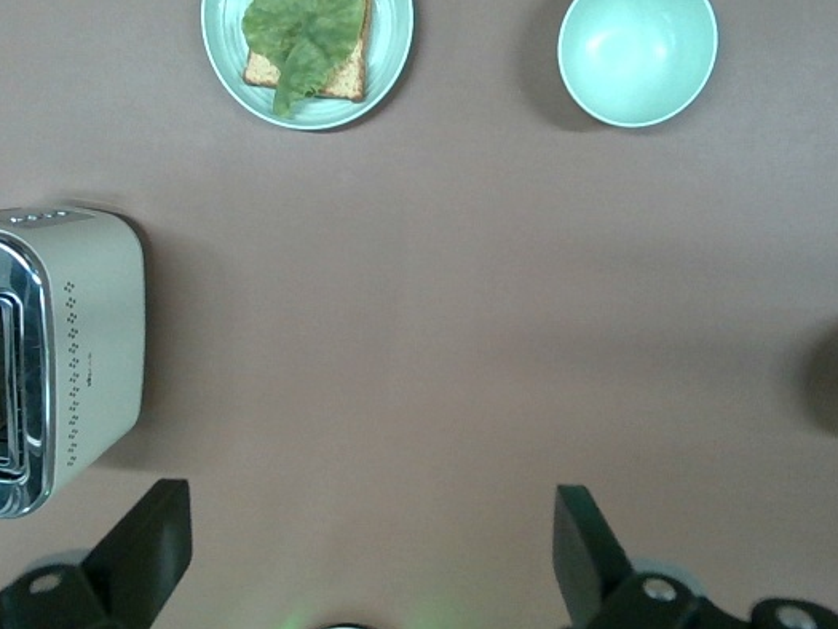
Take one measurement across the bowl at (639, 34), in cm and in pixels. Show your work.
True size ≈ 13.3 cm
Edges: (559, 45), (717, 45)
Apparent size = 717 - 559 = 158 px
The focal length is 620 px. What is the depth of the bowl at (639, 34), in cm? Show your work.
Distance from the camera = focal length * true size / apparent size = 620 * 13.3 / 158 = 52.2 cm
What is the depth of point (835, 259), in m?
0.606
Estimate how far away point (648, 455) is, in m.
0.659
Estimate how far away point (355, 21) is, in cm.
56.1
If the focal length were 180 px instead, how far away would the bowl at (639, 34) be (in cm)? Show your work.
Distance from the camera = focal length * true size / apparent size = 180 * 13.3 / 158 = 15.2 cm
